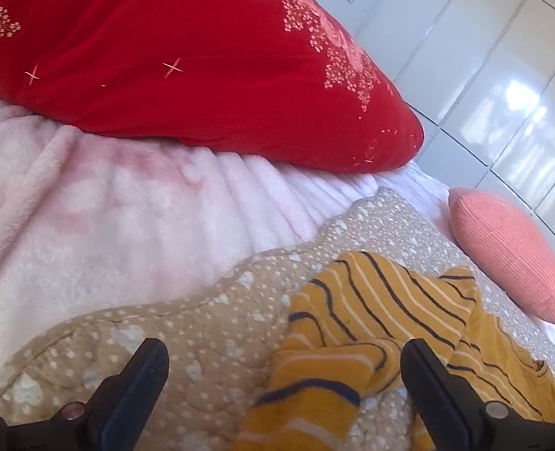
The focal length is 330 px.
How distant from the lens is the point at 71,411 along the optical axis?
6.2 centimetres

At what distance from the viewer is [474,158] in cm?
204.6

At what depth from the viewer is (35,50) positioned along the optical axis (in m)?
0.19

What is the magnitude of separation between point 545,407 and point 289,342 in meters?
0.41

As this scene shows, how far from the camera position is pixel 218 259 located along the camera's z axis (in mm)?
247

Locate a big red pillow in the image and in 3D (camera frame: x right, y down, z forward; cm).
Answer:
[161,32], at (-9.9, -16.7, 23.5)

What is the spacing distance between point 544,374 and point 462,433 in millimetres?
510

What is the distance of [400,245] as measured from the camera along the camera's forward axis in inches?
18.47

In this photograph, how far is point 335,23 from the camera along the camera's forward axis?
0.38 meters

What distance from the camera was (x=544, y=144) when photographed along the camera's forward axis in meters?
1.75

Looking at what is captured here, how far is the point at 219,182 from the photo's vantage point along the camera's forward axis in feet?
1.11

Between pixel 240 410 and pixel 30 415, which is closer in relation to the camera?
pixel 30 415

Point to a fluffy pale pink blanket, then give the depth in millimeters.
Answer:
[48,224], 177 millimeters

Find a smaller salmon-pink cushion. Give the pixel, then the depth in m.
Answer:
[514, 257], 0.559 m

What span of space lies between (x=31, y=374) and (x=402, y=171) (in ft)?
3.73

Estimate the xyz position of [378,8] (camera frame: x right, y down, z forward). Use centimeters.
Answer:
(77.4, -173.7, 210.4)

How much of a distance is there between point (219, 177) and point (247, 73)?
11.4 cm

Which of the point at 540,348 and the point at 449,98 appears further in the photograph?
the point at 449,98

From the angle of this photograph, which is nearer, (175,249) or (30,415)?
(30,415)

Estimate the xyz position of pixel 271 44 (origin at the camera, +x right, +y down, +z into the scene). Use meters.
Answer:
(-0.007, -0.181, 0.292)
